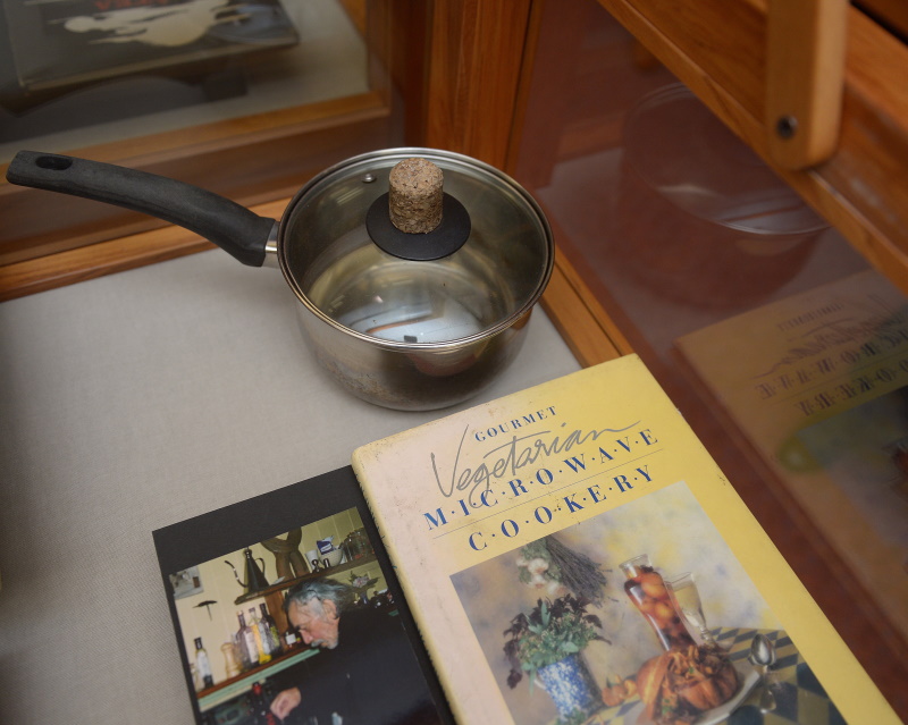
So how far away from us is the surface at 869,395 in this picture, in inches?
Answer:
24.0 inches
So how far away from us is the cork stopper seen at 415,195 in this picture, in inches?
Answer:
24.3 inches
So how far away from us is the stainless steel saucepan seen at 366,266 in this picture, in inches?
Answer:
26.9 inches
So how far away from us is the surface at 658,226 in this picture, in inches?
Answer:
29.1 inches
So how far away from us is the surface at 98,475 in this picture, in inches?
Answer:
26.0 inches
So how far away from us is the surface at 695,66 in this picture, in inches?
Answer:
20.4 inches
